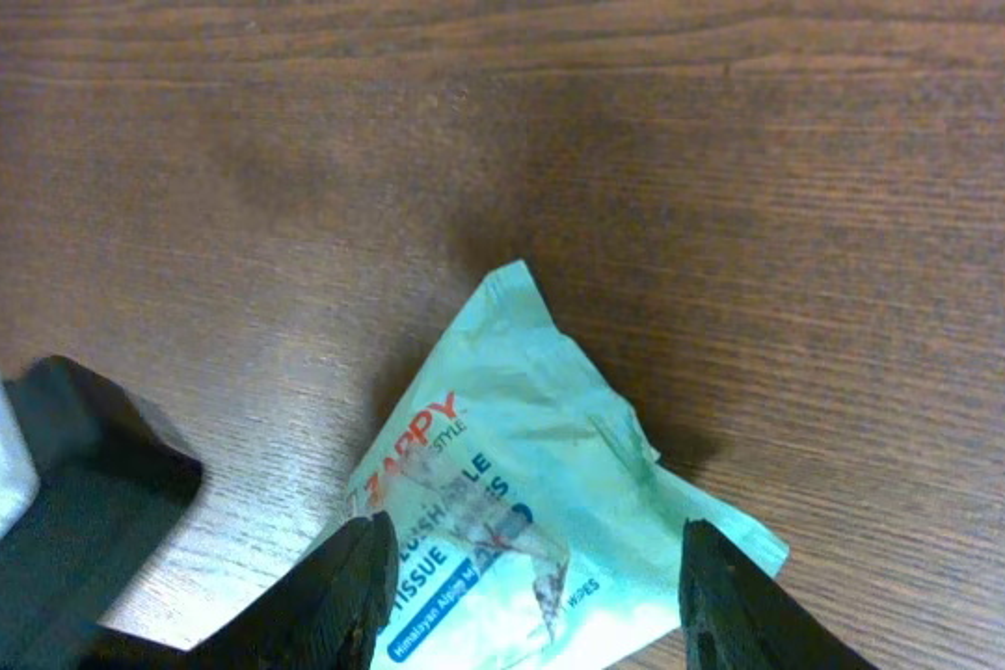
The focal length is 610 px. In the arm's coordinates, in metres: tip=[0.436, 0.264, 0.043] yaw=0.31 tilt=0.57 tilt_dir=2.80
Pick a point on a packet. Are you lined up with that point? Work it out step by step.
Packet: at (516, 481)
Going straight down, the gripper lands at: (584, 499)
Gap right in the picture ≈ -0.014 m
Gap up in the picture ≈ 0.002 m
Picture right, in the arm's axes = (cos(yaw), sin(yaw)) = (cos(0.31), sin(0.31)) = (0.952, 0.305)
Picture up, in the arm's axes = (-sin(yaw), cos(yaw)) = (-0.305, 0.952)
Move = gap right · picture right + gap up · picture up = -0.014 · (0.952, 0.305) + 0.002 · (-0.305, 0.952) = (-0.014, -0.002) m
Goal = tip + move = (0.436, 0.264) + (-0.014, -0.002) = (0.422, 0.262) m
Distance to move = √((-0.014)² + (-0.002)²) = 0.014 m
Lined up (within 0.02 m)? 0.014 < 0.02, so yes
